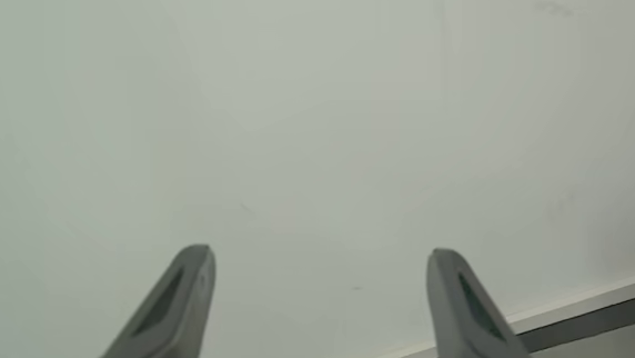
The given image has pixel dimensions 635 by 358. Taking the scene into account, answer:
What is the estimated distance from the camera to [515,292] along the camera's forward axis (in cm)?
71.8

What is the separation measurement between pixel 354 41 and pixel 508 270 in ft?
1.168

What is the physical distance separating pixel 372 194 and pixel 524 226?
7.70 inches

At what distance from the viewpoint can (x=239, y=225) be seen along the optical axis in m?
0.737

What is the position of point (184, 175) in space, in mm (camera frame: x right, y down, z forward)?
(-173, -4, 716)

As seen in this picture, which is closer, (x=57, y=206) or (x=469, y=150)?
(x=469, y=150)

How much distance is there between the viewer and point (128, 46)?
25.82 inches

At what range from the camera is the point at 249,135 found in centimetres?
68.0

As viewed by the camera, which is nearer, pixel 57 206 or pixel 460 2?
pixel 460 2

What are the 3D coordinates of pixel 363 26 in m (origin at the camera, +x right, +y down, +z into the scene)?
(0.050, -0.165, 0.607)

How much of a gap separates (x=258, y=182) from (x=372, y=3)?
0.846 ft

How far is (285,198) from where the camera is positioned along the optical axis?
70.9 cm

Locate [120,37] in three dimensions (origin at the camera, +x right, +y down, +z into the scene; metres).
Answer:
(-0.230, -0.164, 0.653)

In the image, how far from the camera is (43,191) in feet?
2.493

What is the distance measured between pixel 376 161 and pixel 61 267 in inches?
19.81

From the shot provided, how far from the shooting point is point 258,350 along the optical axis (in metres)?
0.826

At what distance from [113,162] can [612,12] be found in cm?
61.1

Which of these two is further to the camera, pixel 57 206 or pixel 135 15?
pixel 57 206

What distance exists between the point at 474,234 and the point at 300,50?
1.031 ft

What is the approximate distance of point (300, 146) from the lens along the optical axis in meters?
0.677

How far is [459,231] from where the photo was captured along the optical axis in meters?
0.693
